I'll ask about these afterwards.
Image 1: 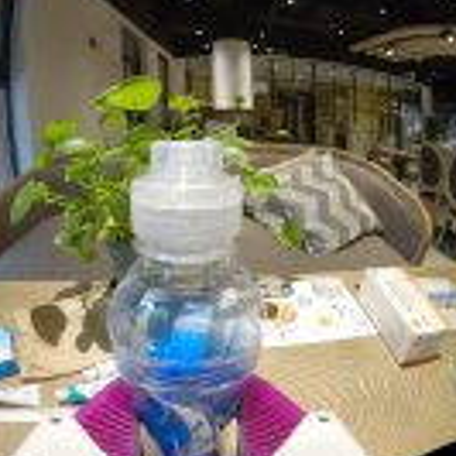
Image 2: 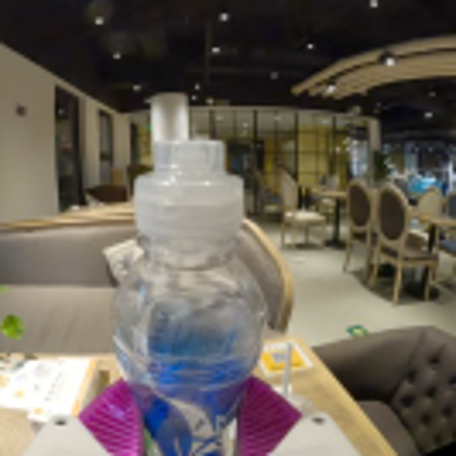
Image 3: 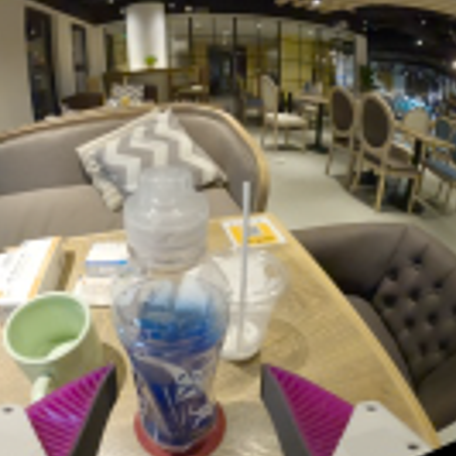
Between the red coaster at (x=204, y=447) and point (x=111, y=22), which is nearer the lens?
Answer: the red coaster at (x=204, y=447)
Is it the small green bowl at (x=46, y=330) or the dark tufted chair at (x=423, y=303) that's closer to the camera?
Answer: the small green bowl
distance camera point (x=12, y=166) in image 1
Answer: roughly 1.35 m
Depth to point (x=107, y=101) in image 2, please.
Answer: roughly 4.93 m
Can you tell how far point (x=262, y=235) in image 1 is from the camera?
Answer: roughly 1.21 m
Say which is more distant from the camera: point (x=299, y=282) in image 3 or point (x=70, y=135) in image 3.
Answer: point (x=70, y=135) in image 3
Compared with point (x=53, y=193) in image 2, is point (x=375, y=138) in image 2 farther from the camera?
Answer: yes
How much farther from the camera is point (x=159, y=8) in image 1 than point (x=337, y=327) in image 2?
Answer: 1.80 m
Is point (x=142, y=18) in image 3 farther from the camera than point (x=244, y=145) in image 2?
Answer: no
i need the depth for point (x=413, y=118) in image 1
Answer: roughly 5.65 m
